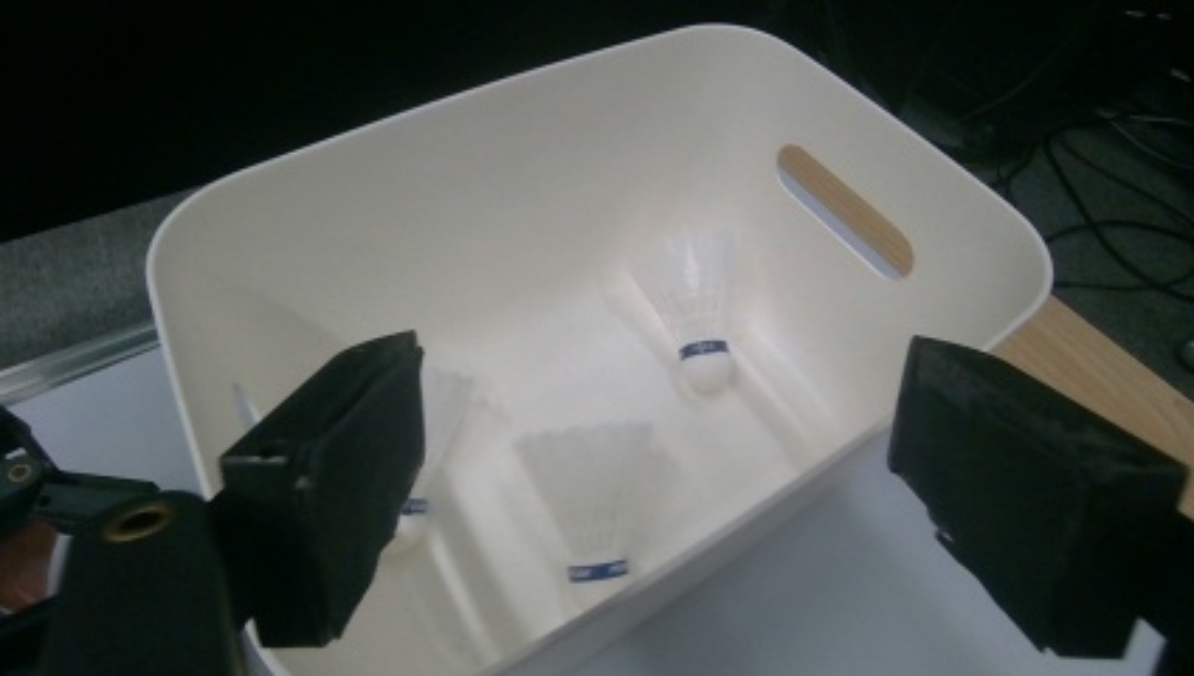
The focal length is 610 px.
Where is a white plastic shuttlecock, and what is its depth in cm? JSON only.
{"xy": [595, 466], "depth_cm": 30.5}
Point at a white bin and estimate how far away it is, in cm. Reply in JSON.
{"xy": [454, 226], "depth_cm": 27.7}
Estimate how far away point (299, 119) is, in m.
1.16
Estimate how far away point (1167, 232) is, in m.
1.33
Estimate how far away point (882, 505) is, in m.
0.30
